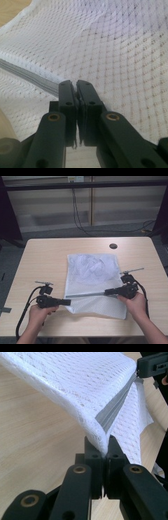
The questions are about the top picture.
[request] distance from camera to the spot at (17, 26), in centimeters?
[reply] Depth: 19.8 cm.
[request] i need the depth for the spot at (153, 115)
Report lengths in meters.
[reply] Roughly 0.111 m.
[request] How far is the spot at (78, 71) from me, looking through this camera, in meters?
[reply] About 0.141 m from the camera.
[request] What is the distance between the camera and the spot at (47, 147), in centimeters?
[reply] It's 5.0 cm away.
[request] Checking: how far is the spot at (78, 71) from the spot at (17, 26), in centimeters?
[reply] The distance is about 12.3 cm.
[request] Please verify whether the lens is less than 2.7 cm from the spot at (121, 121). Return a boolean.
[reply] false
